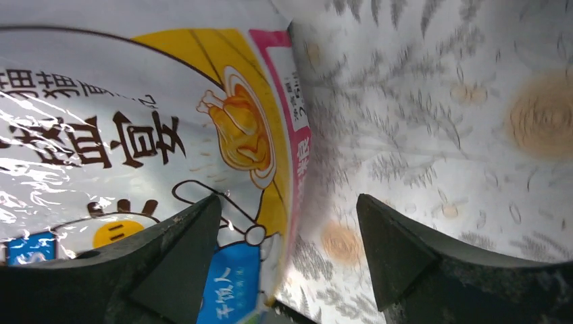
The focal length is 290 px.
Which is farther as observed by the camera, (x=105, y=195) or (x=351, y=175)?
(x=351, y=175)

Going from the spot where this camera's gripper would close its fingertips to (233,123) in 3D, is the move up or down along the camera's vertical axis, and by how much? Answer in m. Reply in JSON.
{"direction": "up", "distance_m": 0.040}

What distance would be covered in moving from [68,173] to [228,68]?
0.08 metres

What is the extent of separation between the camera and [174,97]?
0.13m

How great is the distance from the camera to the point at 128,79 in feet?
0.40

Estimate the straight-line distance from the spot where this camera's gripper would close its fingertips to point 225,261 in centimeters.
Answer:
4.8

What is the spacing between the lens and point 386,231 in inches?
4.19

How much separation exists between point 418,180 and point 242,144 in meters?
0.12

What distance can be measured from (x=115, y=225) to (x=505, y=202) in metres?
0.21

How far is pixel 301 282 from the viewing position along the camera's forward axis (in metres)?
0.30

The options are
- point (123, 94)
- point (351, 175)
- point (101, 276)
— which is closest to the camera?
point (101, 276)

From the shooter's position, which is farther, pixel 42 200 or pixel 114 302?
pixel 42 200

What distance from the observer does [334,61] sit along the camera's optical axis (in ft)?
0.70

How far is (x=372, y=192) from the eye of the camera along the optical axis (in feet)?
0.74

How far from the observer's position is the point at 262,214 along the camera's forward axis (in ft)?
0.55

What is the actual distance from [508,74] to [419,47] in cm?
5.0

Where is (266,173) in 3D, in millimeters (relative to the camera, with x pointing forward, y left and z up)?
(165, 13, -5)

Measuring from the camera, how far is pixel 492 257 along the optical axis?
7.4 centimetres

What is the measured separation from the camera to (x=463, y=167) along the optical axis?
18.2 centimetres

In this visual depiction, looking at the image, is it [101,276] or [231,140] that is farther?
[231,140]

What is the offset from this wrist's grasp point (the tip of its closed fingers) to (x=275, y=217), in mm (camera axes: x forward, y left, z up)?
(24, 7, -12)

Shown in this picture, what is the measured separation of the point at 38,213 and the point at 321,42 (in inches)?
7.62

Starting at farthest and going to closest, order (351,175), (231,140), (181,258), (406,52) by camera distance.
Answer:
(351,175)
(406,52)
(231,140)
(181,258)

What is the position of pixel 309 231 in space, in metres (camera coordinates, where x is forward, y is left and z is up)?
(0.277, -0.019, -0.063)

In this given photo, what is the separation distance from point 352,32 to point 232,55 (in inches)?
3.80

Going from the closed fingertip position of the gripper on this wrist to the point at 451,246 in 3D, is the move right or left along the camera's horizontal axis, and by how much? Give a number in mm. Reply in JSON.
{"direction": "right", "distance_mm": 47}

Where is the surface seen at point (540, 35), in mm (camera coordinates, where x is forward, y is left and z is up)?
(144, -125, 65)
